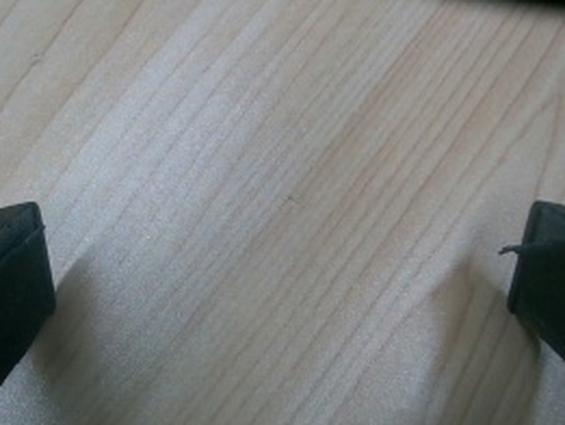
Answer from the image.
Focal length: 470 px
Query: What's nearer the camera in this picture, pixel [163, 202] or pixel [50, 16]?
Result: Pixel [163, 202]
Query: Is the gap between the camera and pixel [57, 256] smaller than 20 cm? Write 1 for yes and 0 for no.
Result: 1
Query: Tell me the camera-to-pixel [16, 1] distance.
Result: 12.5 cm
